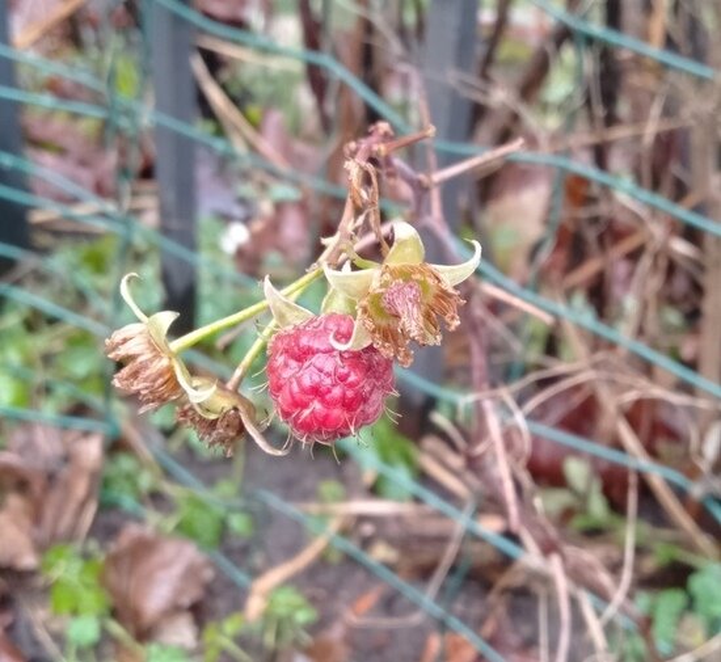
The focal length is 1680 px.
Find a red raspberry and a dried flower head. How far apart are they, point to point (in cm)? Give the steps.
Red raspberry: pixel (325, 379), depth ~ 19.6 cm
Dried flower head: pixel (401, 296), depth ~ 19.0 cm
Offset in the image plane ~ 1.3 cm
Depth offset = 19.6 - 19.0 = 0.6 cm
Total distance = sqrt(offset in the image plane**2 + depth offset**2) = sqrt(1.3**2 + 0.6**2) = 1.4 cm
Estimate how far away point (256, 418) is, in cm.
20.9
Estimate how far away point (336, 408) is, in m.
0.197
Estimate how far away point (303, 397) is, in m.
0.198
